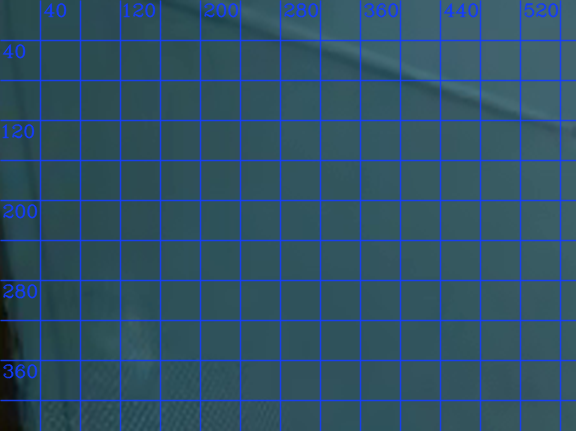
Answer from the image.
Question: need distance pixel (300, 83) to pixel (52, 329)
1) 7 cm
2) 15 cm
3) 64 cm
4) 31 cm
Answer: 1

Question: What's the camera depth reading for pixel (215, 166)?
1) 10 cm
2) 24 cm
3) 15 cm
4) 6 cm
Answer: 3

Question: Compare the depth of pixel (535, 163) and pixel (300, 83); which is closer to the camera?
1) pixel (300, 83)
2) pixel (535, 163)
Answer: 1

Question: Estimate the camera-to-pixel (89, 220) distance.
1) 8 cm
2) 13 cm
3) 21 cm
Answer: 2

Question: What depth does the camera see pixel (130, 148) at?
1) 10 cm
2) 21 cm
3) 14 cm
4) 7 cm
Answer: 3

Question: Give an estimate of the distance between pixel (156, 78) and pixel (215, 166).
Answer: 2 cm

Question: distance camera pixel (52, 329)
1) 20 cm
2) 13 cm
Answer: 2

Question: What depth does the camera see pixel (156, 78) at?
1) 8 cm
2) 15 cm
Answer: 2

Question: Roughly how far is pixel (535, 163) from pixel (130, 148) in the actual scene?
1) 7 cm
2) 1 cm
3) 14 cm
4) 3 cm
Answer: 3

